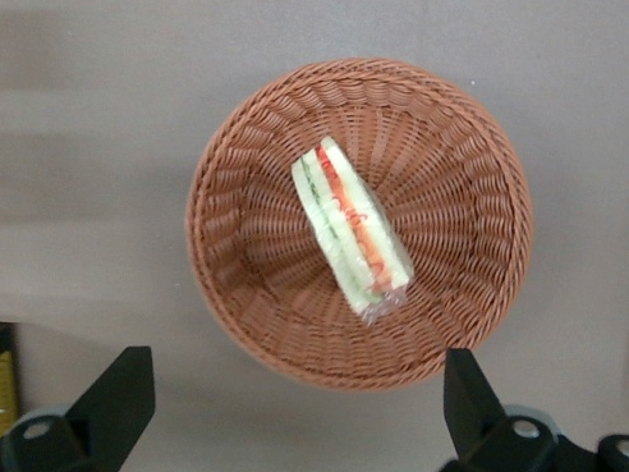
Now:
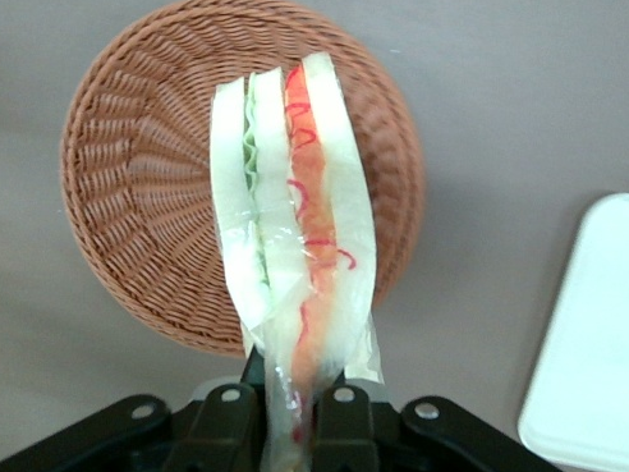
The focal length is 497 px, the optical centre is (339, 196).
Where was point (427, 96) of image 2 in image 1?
[508, 117]
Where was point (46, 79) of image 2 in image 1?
[149, 165]
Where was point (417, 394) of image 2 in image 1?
[539, 392]
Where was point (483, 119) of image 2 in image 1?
[563, 129]
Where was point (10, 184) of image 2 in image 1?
[128, 268]
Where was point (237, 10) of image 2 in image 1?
[337, 76]
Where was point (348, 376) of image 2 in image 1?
moved
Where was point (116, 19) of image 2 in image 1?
[209, 99]
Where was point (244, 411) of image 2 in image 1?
on the gripper
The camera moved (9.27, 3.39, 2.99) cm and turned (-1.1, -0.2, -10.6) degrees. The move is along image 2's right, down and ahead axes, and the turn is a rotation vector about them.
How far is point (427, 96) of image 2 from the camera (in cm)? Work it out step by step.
In image 1: (508, 117)
Lens distortion: small
Corrected for the turn = (508, 117) rotated by (1.1, 0.2, 10.6) degrees = (523, 140)
Disparity in x = 523 - 427 = 96 px
Pixels from centre = 523 - 339 = 184 px
Depth = (focal length × move right - pixels from centre × move ahead) / disparity = (497 × 9.27 - 184 × 2.99) / 96 = (4607.19 - 550.16) / 96 = 4057.03 / 96 = 42.3 cm
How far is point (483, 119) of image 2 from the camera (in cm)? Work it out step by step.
In image 1: (563, 129)
Lens distortion: small
Corrected for the turn = (563, 129) rotated by (1.1, 0.2, 10.6) degrees = (575, 162)
Disparity in x = 575 - 483 = 92 px
Pixels from centre = 575 - 339 = 236 px
Depth = (focal length × move right - pixels from centre × move ahead) / disparity = (497 × 9.27 - 236 × 2.99) / 92 = (4607.19 - 705.64) / 92 = 3901.55 / 92 = 42.4 cm
